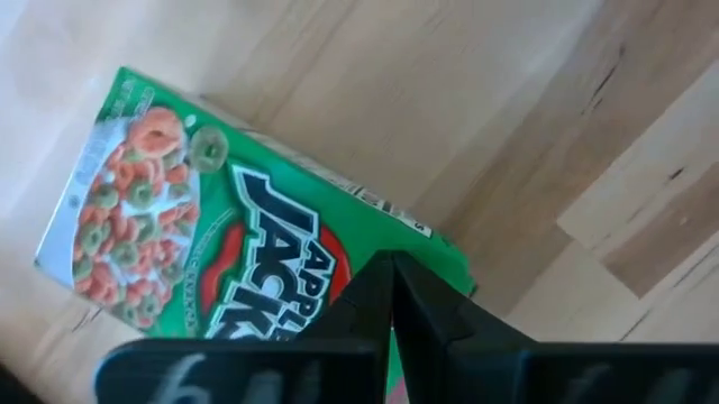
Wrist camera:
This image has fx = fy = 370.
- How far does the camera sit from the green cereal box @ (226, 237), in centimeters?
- 11.2cm.
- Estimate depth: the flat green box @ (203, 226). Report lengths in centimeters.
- 11.2cm.
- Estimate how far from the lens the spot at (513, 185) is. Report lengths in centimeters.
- 13.8cm.
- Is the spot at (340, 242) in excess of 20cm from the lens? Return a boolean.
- False
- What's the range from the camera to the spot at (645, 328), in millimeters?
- 139mm.
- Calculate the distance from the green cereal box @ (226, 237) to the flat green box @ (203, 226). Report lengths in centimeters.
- 0.8cm.
